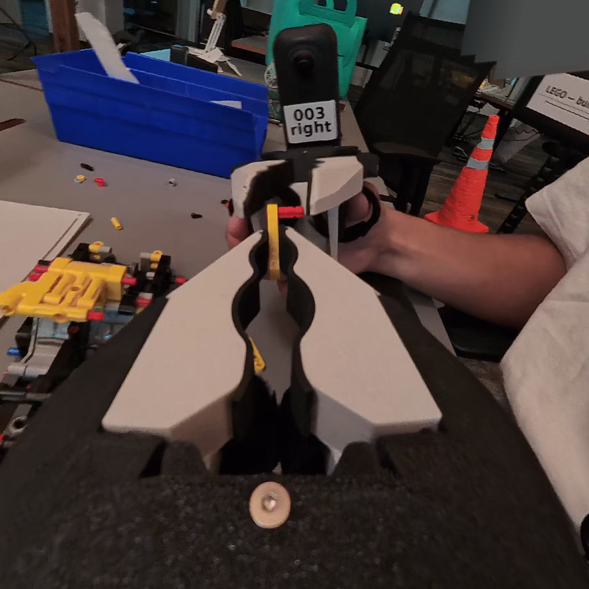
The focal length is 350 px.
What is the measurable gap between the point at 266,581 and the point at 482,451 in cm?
4.1

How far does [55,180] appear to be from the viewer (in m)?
0.380

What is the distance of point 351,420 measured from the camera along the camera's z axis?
0.069 m

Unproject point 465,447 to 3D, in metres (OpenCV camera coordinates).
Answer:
(0.030, 0.026, 0.065)

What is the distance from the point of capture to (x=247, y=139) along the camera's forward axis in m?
0.449

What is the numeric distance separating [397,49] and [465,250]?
127.8 centimetres

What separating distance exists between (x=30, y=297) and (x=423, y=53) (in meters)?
1.429

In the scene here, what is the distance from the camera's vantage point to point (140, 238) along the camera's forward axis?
0.340 metres

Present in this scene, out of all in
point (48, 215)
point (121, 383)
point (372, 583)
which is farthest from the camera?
point (48, 215)

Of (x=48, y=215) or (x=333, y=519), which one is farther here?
(x=48, y=215)

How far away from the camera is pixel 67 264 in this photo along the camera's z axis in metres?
0.199

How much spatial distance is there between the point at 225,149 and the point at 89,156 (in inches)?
7.20

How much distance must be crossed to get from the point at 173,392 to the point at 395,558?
4.6cm

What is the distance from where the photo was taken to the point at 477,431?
0.068 metres

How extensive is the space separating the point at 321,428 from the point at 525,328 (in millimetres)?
328

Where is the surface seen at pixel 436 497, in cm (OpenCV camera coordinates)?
(2.2, 3.1, 5.8)

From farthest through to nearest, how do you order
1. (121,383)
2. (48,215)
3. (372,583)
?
(48,215)
(121,383)
(372,583)

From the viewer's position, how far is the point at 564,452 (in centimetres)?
26.8

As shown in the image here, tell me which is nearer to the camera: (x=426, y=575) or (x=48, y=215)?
(x=426, y=575)

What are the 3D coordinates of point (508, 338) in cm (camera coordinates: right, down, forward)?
(22.9, 4.4, 39.3)

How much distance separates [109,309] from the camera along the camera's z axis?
0.205 m

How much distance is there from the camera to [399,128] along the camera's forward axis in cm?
119.8
